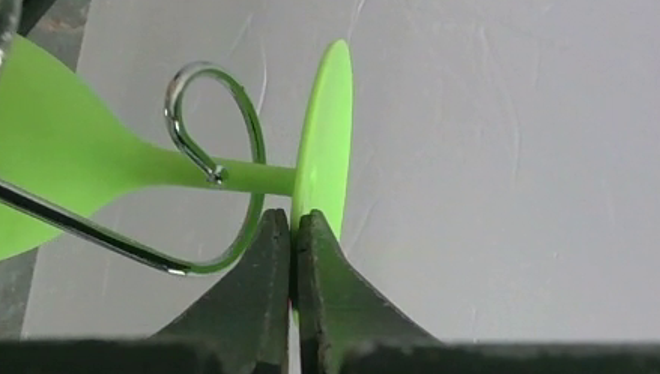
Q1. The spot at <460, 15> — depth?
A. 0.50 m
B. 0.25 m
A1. A

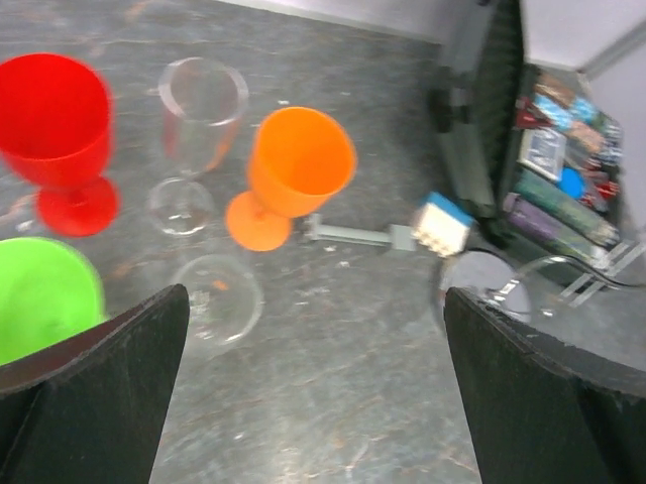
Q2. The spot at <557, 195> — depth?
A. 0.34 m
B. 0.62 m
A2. B

